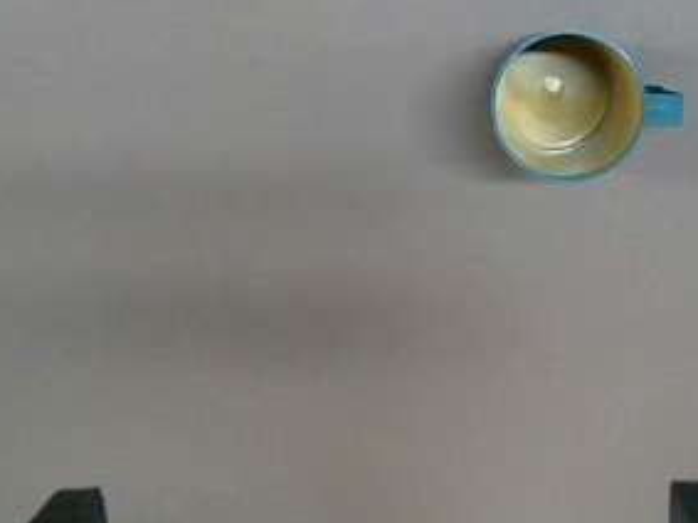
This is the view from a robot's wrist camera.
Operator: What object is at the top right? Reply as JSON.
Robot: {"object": "mug"}
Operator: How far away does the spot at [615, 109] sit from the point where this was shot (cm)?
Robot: ~56.1 centimeters.
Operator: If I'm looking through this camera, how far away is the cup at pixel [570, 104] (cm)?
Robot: ~57.8 centimeters.
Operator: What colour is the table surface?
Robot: The surface is grey.
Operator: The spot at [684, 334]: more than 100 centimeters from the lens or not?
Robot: No.
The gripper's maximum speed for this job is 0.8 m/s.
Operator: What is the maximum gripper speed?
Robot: The maximum gripper speed is 0.8 m/s.
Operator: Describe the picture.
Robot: A blue mug with a yellowish inside sits on a plain grey surface, seen from above, with two dark gripper tips at the bottom edge.
